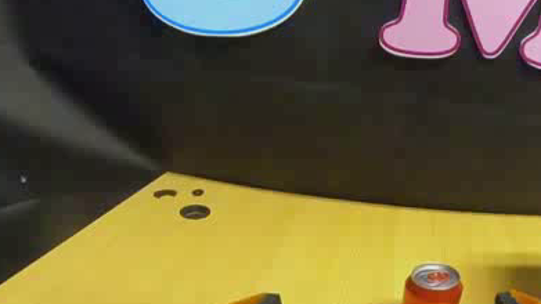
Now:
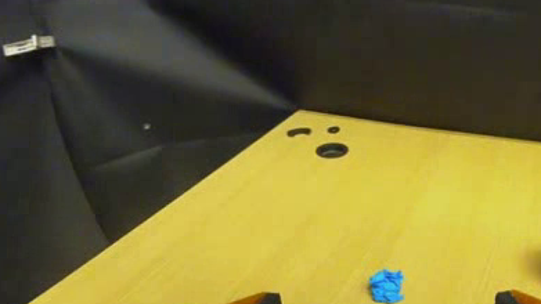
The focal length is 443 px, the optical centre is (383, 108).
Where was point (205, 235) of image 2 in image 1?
[77, 288]
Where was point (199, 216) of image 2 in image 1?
[72, 270]
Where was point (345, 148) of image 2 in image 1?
[207, 210]
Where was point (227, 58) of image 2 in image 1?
[97, 119]
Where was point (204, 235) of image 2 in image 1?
[76, 288]
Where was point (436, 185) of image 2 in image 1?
[286, 245]
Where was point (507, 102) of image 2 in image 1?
[352, 168]
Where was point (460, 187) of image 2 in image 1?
[308, 247]
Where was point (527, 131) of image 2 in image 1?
[374, 194]
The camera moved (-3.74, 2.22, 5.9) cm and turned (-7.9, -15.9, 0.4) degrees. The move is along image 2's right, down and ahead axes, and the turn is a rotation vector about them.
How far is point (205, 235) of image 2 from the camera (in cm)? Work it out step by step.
Same point in image 1: (77, 288)
Lens distortion: too large to triangulate
Depth ≈ 49.2 cm
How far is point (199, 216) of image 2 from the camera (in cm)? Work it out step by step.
Same point in image 1: (72, 270)
Lens distortion: too large to triangulate
Depth ≈ 52.8 cm
